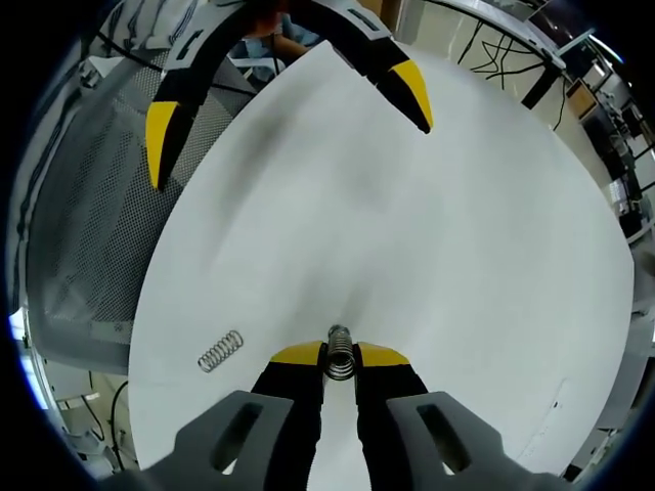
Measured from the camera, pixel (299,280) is 7 in away.
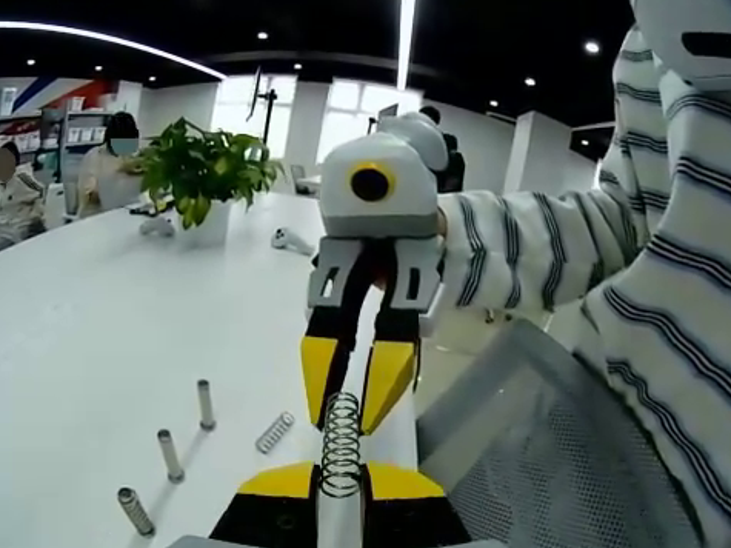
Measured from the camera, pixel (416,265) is 8 in away.
